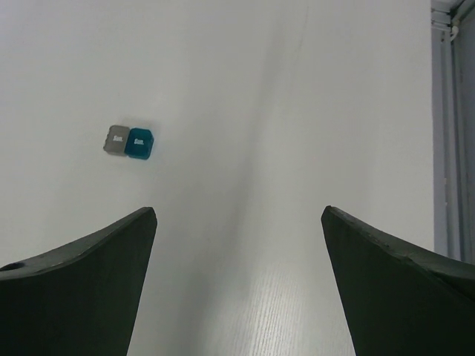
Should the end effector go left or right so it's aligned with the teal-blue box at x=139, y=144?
That's left.
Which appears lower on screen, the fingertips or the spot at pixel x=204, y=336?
The spot at pixel x=204, y=336 is lower in the image.
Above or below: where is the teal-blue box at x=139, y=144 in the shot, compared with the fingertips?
The teal-blue box at x=139, y=144 appears above the fingertips in the shot.
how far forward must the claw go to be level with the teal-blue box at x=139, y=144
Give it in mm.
Around 194 millimetres forward.
